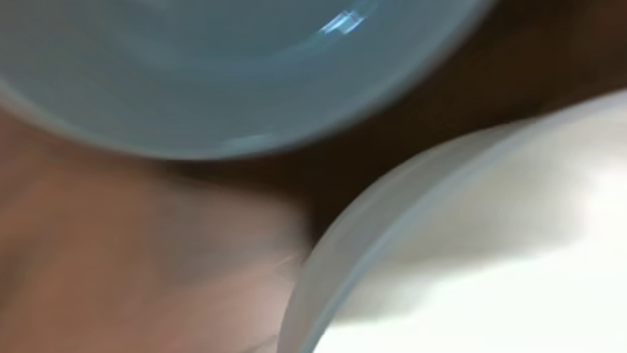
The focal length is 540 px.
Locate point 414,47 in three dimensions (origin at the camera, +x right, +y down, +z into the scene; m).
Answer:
(0.024, -0.031, 0.131)

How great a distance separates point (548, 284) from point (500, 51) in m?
0.055

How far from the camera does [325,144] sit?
13.7 cm

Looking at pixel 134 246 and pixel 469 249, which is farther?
pixel 134 246

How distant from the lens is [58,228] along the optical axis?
5.80 inches

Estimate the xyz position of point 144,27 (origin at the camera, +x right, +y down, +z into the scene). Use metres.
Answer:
(-0.043, -0.038, 0.135)

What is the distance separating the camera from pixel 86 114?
14.1 cm

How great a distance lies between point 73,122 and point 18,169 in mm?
22

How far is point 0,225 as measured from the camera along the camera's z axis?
149mm

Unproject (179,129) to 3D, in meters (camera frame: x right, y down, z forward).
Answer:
(-0.035, -0.012, 0.139)

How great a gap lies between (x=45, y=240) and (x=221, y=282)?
54 millimetres

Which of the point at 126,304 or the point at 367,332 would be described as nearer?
the point at 367,332

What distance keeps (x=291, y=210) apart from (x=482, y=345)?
0.057m

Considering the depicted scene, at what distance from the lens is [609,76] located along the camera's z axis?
13.0 centimetres

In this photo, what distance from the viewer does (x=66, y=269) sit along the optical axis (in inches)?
5.89

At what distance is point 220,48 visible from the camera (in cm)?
13.5

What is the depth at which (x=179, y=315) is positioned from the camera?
149 mm

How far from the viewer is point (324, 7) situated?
13.1 cm

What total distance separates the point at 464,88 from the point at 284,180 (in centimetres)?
4.9

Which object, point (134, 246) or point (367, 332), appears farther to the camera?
point (134, 246)
